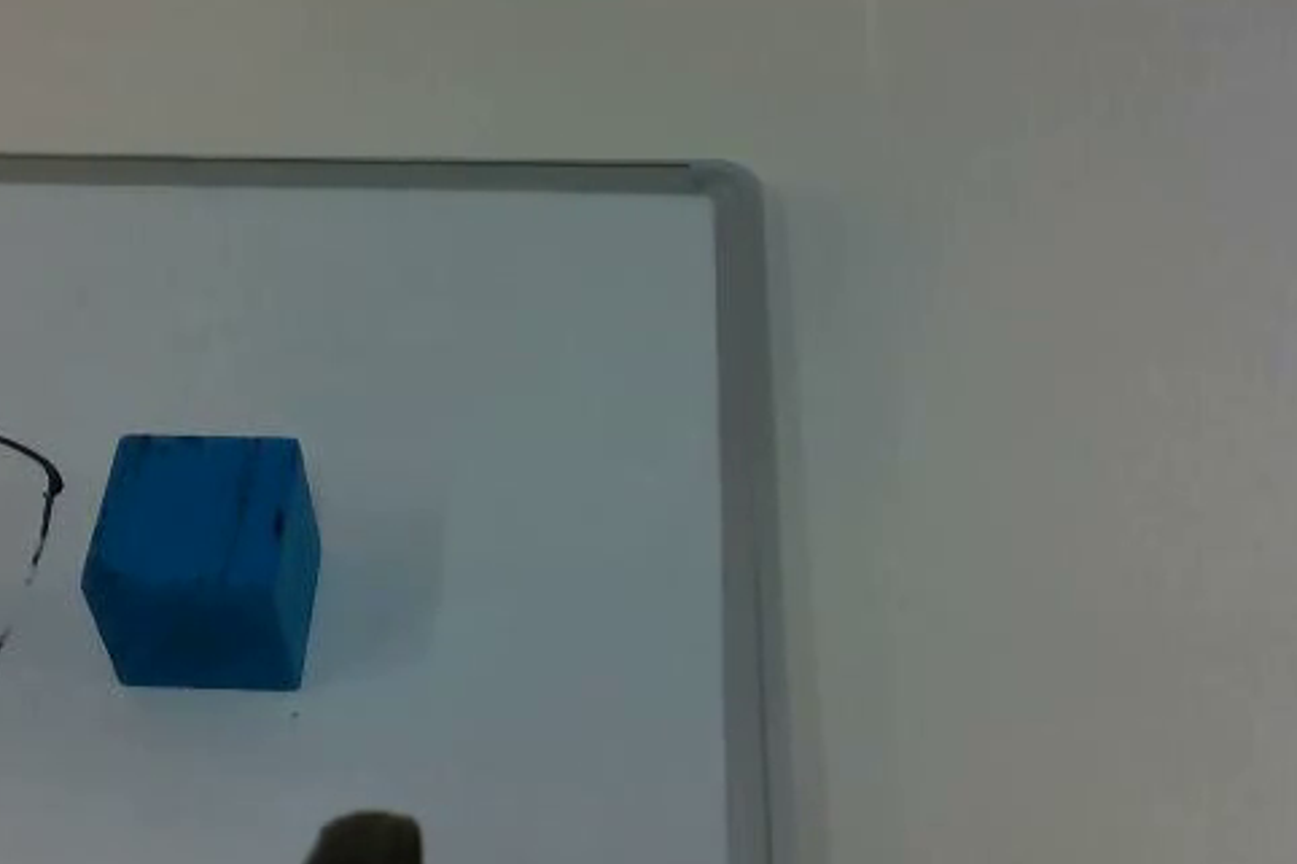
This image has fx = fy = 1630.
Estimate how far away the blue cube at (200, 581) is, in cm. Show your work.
Physical size ≈ 6.8 cm
Opposite edges: (198, 686), (203, 436)
Size in the image = √((203 - 198)² + (686 - 436)²) = 250 px
Distance = focal length · physical size / size in the image = 1630 · 6.8 / 250 = 44.3 cm
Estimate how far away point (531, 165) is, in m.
0.585
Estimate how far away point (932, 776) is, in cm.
42.3
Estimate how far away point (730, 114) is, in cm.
60.2
